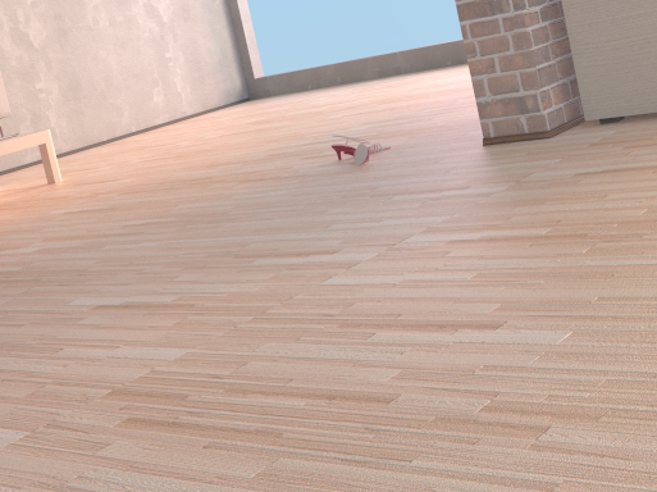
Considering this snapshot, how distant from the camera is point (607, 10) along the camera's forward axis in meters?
3.07

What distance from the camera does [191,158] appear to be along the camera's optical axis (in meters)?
4.73

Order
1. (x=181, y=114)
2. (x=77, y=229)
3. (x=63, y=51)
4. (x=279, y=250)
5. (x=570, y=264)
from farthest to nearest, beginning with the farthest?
(x=181, y=114), (x=63, y=51), (x=77, y=229), (x=279, y=250), (x=570, y=264)

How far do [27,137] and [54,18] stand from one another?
5.76 ft

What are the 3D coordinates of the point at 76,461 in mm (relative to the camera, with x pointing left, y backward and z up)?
(314, -1419, -269)

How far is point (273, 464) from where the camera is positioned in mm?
1286

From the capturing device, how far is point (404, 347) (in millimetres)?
1602

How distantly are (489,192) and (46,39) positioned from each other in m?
4.35

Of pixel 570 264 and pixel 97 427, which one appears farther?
pixel 570 264

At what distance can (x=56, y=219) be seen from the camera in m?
3.72

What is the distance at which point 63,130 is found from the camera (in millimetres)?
6391

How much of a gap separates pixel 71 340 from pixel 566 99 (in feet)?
5.80

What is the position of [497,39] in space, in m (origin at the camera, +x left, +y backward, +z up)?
(-0.47, -3.17, 0.57)

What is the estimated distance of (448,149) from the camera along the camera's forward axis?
3.37 meters

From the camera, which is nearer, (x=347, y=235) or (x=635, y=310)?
(x=635, y=310)

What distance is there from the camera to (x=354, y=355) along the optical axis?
1.61 metres

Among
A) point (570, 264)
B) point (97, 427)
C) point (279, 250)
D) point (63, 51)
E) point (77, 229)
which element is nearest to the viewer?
point (97, 427)

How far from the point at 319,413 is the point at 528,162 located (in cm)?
159

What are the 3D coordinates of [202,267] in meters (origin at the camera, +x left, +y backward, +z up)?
(0.27, -2.44, -0.05)

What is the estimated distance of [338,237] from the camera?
2441 mm

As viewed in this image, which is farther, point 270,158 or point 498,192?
point 270,158

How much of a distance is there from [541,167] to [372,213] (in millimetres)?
437

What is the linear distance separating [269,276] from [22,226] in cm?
179
